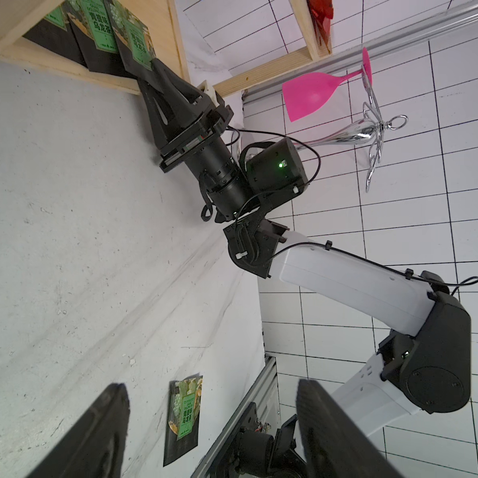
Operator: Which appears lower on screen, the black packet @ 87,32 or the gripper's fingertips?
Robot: the gripper's fingertips
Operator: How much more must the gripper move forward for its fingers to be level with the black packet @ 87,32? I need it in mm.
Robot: approx. 247 millimeters
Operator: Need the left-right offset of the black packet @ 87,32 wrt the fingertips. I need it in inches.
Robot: left: 4.4 inches
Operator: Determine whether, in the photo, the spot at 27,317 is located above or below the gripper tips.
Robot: above
